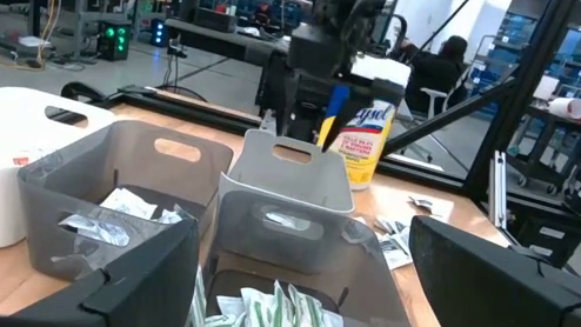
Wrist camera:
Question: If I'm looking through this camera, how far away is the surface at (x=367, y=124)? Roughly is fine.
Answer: Estimated at 0.6 m.

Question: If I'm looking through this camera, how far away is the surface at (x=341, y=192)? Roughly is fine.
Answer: Estimated at 0.5 m.

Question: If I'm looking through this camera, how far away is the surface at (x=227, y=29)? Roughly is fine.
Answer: Estimated at 1.3 m.

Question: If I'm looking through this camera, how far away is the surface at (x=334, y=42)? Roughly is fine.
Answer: Estimated at 0.3 m.

